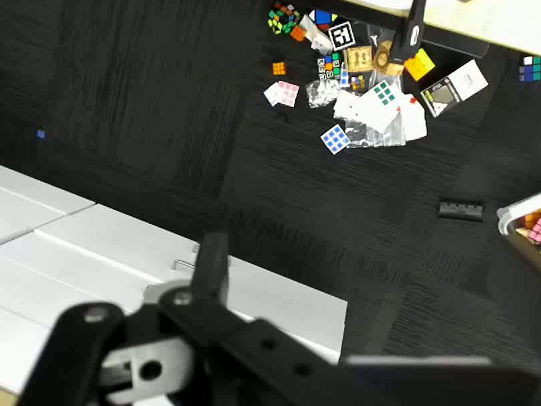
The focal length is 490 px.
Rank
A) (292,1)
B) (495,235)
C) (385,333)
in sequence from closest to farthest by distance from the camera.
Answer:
(292,1) < (495,235) < (385,333)

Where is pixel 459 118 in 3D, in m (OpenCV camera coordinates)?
(0.509, -0.228, 1.324)

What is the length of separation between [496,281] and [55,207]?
4.561 ft

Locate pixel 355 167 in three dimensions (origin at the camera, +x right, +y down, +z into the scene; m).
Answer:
(0.246, -0.101, 1.416)

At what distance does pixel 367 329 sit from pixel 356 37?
85.8cm

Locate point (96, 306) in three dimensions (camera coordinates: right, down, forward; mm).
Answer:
(-38, 23, 108)

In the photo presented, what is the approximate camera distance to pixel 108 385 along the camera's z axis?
0.100 meters

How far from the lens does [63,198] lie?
1452 millimetres

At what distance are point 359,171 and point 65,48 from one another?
0.976 metres

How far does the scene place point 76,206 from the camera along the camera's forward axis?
1.419 m

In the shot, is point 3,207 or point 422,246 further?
point 422,246

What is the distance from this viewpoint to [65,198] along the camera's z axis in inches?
57.29

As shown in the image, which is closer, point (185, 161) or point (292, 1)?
point (292, 1)

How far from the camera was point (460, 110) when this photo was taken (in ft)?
4.329

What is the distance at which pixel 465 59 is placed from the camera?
1.286 metres

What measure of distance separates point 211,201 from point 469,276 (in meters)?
0.796

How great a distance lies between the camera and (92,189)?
1625 millimetres

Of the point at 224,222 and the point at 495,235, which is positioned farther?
the point at 224,222

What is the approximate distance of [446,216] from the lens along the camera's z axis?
1.388m

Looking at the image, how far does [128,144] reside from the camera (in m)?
1.556

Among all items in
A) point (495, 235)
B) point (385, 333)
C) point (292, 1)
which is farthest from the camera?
point (385, 333)

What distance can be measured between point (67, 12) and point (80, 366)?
163.1 centimetres

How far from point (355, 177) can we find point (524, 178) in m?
0.450
